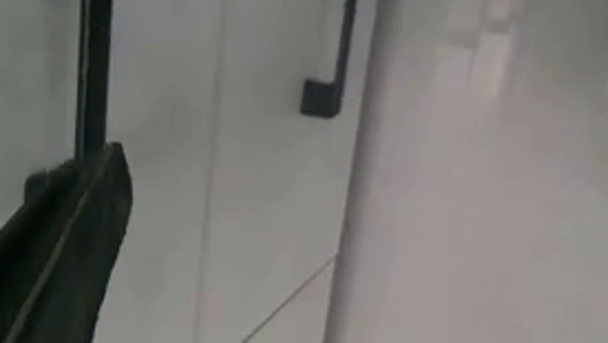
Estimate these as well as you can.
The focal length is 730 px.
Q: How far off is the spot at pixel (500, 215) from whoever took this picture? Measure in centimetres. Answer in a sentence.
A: The spot at pixel (500, 215) appears at a camera distance of 60.0 cm.
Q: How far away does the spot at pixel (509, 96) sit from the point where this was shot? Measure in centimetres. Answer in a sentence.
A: The spot at pixel (509, 96) lies at roughly 57.8 cm from the camera.
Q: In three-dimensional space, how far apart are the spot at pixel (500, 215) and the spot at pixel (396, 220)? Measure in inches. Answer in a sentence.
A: As the crow flies, the spot at pixel (500, 215) to the spot at pixel (396, 220) is 3.6 in.
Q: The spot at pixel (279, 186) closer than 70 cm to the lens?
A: Yes.
